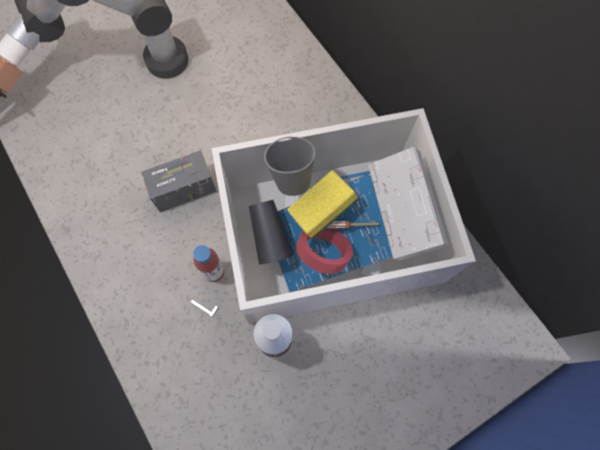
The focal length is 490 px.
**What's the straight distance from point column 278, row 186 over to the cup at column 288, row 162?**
0.059 m

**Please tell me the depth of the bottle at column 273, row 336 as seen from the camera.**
0.765 m

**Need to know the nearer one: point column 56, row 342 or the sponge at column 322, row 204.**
the sponge at column 322, row 204

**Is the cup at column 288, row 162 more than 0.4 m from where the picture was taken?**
yes

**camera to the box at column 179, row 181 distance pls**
0.959 m

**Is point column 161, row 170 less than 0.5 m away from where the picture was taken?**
no

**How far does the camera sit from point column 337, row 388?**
0.911 m

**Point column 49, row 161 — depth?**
1.053 m

